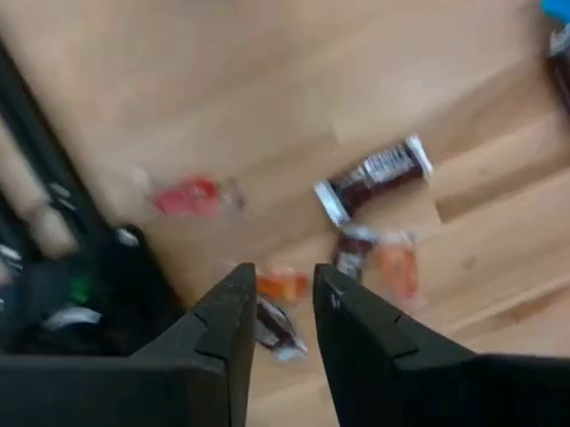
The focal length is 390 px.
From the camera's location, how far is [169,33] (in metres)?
0.254

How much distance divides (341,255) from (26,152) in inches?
9.18

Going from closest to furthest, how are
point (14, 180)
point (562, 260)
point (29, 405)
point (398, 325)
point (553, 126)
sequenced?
1. point (29, 405)
2. point (398, 325)
3. point (14, 180)
4. point (553, 126)
5. point (562, 260)

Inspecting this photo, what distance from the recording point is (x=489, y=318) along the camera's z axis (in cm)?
33.0

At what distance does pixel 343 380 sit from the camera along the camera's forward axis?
8.4 cm

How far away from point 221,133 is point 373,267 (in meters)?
0.156

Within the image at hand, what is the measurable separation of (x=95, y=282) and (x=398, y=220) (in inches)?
8.77

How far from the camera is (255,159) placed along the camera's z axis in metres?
0.277

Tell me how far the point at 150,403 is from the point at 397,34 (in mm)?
284

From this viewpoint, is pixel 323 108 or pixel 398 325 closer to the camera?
pixel 398 325

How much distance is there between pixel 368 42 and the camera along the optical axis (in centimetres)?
26.6

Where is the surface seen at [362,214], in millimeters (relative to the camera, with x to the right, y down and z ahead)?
(57, 1, 293)

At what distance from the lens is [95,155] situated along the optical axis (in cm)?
26.8

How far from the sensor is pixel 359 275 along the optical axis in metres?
0.307

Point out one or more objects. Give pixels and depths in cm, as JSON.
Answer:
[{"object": "dark brown bar", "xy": [375, 177], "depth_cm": 28.6}]

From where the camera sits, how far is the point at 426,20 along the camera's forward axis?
26.6 cm

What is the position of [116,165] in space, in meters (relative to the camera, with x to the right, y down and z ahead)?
(-0.123, -0.035, 0.271)

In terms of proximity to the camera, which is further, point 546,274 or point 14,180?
point 546,274
